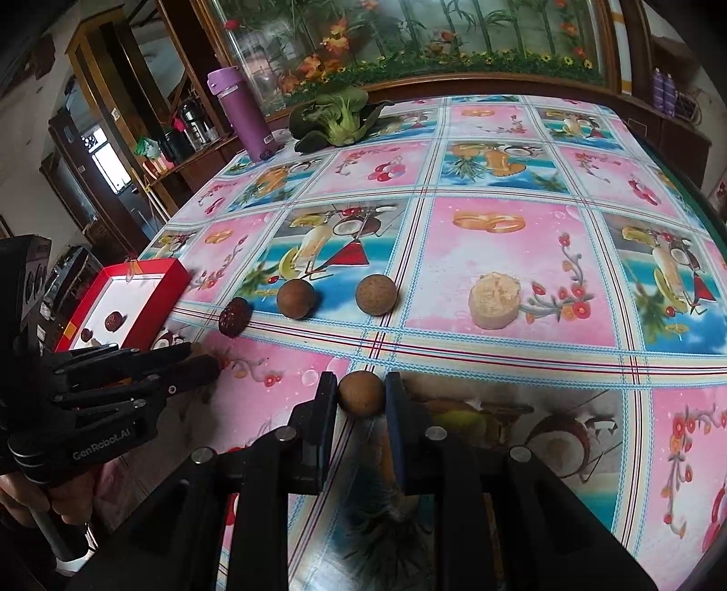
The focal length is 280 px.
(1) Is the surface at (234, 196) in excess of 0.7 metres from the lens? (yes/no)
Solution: no
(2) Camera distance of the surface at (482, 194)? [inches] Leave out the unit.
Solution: 8.0
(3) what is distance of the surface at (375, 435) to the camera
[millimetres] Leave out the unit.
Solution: 117
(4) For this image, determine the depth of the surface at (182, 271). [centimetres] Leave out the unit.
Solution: 24.7
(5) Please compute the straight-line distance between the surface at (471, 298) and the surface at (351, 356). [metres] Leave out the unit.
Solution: 0.069
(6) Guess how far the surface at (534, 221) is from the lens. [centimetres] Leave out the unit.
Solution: 16.9
